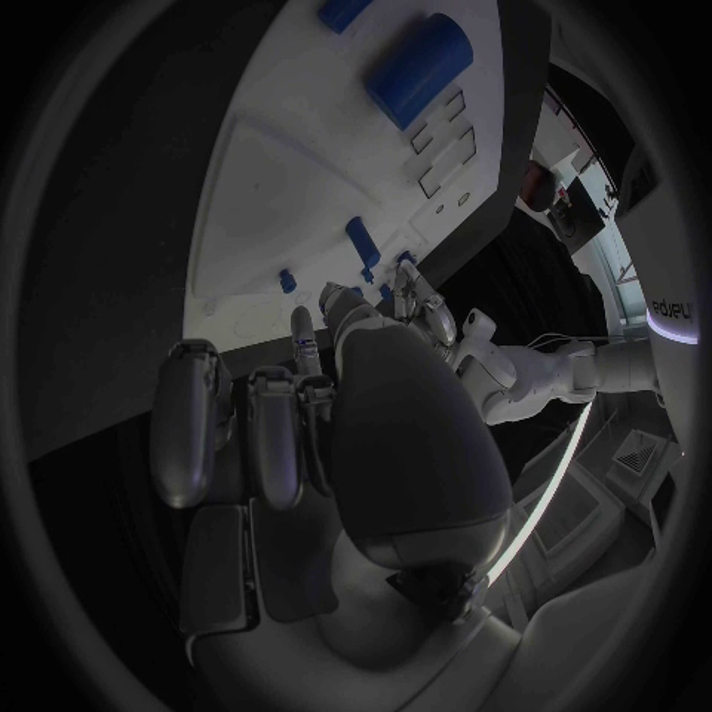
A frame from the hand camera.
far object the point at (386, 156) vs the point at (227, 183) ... the point at (386, 156)
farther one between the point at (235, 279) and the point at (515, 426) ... the point at (515, 426)
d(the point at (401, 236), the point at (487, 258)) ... 1169 mm
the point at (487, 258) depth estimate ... 1032 mm
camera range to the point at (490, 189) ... 252 mm
